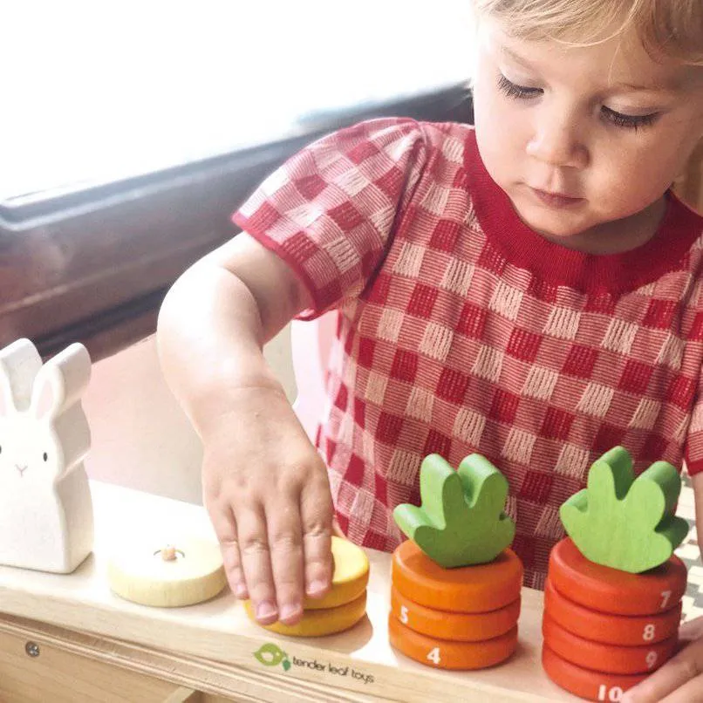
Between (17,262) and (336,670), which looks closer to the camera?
(336,670)

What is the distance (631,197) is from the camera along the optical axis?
2.15 feet

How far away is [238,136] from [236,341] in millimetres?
457

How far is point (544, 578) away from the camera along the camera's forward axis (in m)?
0.82

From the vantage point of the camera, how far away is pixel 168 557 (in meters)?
0.58

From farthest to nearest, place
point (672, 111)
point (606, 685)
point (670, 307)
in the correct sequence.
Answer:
point (670, 307) → point (672, 111) → point (606, 685)

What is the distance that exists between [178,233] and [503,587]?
0.53 meters

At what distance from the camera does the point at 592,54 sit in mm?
567

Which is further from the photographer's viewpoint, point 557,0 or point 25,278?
point 25,278

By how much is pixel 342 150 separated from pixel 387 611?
0.36m

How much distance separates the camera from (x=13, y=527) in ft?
1.99

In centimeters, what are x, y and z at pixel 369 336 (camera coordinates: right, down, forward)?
(1, -1, 81)

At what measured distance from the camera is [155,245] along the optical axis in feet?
3.02

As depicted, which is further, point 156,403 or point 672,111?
point 156,403

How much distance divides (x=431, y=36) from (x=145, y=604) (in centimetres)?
98

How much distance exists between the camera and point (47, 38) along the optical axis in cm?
81

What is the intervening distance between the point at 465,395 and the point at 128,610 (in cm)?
33

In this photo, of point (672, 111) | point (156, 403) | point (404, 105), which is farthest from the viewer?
point (404, 105)

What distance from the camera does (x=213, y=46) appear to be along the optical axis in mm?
997

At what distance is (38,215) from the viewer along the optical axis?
0.80 meters

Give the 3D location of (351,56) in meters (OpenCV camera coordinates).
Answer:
(0.00, -0.34, 1.21)

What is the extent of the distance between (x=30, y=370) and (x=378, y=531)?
34 centimetres

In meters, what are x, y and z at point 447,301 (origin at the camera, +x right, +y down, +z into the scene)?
(0.07, -0.04, 0.80)
